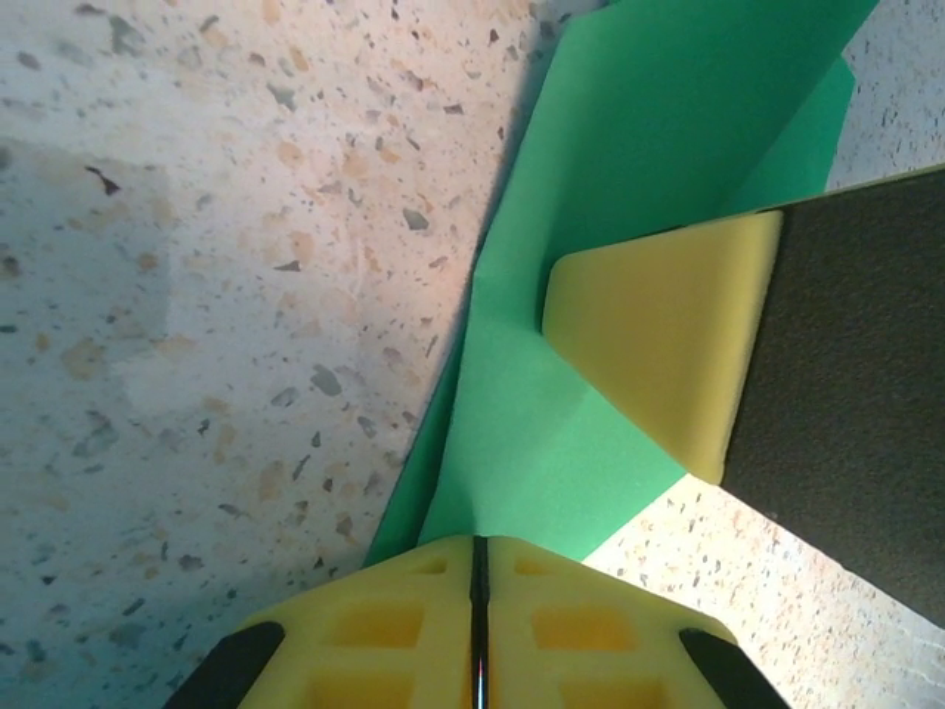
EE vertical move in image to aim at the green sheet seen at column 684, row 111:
up
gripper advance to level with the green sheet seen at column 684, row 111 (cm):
5.7
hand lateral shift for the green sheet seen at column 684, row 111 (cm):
4.0 right
